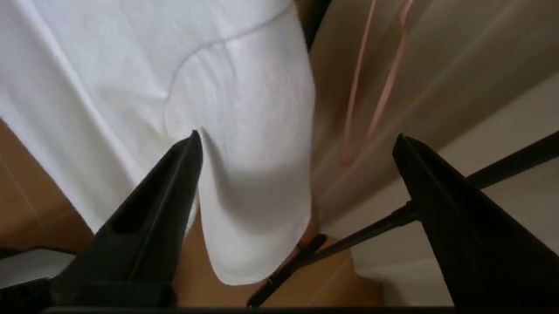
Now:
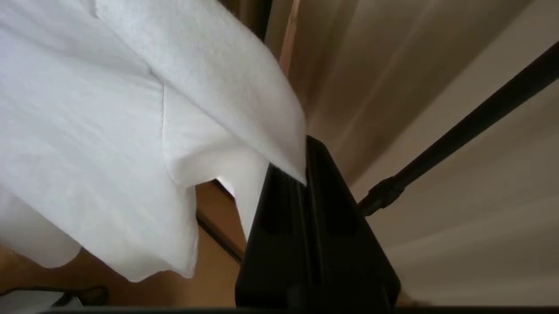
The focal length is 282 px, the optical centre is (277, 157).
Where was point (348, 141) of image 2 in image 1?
[379, 153]
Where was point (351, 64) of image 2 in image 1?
[399, 77]
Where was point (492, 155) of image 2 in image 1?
[532, 188]
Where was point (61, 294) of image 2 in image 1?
[74, 257]
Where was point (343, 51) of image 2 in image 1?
[393, 64]
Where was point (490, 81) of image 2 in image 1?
[547, 114]
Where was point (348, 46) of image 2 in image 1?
[400, 60]
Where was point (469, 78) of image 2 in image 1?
[525, 108]
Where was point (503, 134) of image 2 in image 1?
[549, 169]
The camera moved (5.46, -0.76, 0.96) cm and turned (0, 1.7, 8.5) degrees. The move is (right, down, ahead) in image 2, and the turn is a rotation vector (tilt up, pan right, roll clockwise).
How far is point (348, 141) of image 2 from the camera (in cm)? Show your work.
Same point in image 1: (379, 153)
Lens distortion: small
With the camera's turn undone = (379, 153) rotated by (0, -1.7, -8.5) degrees = (368, 139)
Parallax in x = 368 - 348 = 20 px
Pixels from centre = 368 - 277 = 91 px
Depth = (focal length * move right - pixels from centre * move ahead) / parallax = (282 * 5.46 - 91 * 0.96) / 20 = (1539.72 - 87.36) / 20 = 1452.36 / 20 = 72.6 cm
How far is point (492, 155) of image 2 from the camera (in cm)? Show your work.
Same point in image 1: (532, 188)
Lens distortion: too large to triangulate
Estimated depth ≈ 46.1 cm
